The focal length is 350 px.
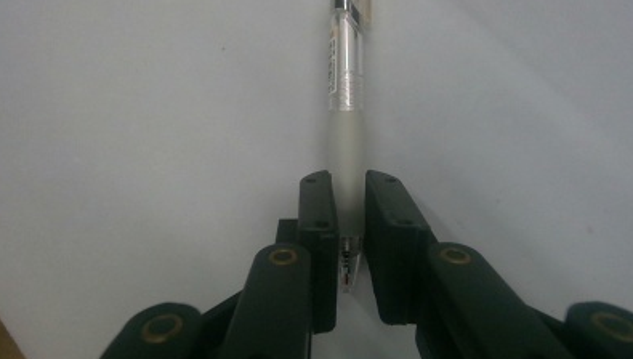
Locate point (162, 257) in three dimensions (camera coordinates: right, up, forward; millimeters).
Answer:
(-50, -25, 111)

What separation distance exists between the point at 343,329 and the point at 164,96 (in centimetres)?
9.9

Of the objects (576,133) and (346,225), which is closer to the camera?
(346,225)

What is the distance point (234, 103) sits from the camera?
12.2cm

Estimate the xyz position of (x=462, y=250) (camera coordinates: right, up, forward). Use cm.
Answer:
(2.9, -1.4, 6.9)

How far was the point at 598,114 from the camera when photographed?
122 millimetres

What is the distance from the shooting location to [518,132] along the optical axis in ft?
0.40

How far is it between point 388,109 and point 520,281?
6.9cm

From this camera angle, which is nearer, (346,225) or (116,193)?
(346,225)

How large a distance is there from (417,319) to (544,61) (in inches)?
4.24

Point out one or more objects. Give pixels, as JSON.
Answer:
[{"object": "clear pen", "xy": [346, 82]}]

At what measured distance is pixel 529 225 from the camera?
114 mm

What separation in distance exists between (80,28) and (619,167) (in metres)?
0.20

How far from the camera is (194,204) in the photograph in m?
0.12

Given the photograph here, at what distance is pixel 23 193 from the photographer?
0.12 metres

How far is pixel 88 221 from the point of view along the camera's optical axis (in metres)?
0.11

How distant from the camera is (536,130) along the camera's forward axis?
0.12m

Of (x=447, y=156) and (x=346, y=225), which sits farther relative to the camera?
(x=447, y=156)
